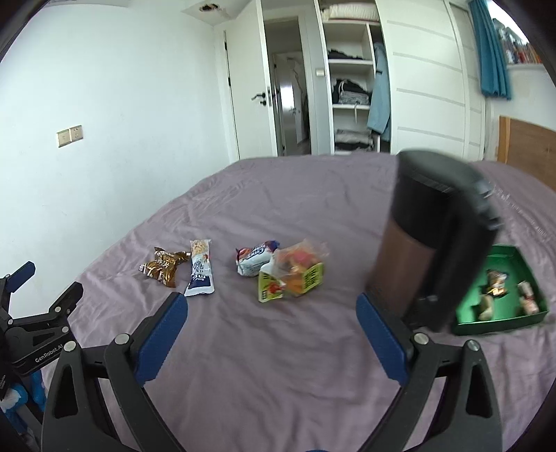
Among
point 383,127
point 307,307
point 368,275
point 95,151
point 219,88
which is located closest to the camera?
point 307,307

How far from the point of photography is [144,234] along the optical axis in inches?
20.84

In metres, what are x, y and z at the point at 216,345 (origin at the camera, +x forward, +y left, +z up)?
(0.242, 0.070, -0.144)

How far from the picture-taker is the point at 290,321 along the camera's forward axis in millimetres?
273

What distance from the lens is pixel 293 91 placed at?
3.072 meters

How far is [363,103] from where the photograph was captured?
4.081 feet

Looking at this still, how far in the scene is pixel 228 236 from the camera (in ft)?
1.539

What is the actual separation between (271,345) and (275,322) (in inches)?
1.43

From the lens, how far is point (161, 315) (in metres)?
0.082

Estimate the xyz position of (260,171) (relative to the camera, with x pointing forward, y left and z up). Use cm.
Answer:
(93.4, 5.0, 27.9)

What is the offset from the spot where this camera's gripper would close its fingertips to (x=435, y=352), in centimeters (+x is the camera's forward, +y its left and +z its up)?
(-7.8, -5.8, -0.6)

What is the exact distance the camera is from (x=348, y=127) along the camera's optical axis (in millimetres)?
1658

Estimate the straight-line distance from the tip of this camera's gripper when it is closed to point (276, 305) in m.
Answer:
0.183

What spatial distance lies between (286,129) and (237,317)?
3511 mm

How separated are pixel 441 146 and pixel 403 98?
1.501 ft

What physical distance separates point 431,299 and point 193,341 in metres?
0.304

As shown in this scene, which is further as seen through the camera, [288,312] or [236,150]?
[236,150]

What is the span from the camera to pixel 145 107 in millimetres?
1072

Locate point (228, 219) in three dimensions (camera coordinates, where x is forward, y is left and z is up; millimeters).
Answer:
(541, 109, 36)

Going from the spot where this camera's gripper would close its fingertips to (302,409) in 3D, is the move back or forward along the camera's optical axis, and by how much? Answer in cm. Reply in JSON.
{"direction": "forward", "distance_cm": 3.4}

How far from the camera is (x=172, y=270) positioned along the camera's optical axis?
35.9 cm

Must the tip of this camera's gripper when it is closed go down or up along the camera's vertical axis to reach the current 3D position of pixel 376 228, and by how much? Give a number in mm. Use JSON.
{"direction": "up", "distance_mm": 47}

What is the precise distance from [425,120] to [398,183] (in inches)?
58.79

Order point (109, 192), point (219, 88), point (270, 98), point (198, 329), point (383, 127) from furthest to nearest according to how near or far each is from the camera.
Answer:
point (219, 88) → point (270, 98) → point (383, 127) → point (109, 192) → point (198, 329)

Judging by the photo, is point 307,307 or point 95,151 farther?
point 95,151

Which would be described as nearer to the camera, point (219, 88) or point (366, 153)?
point (366, 153)

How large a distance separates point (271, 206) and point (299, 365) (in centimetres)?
44.2
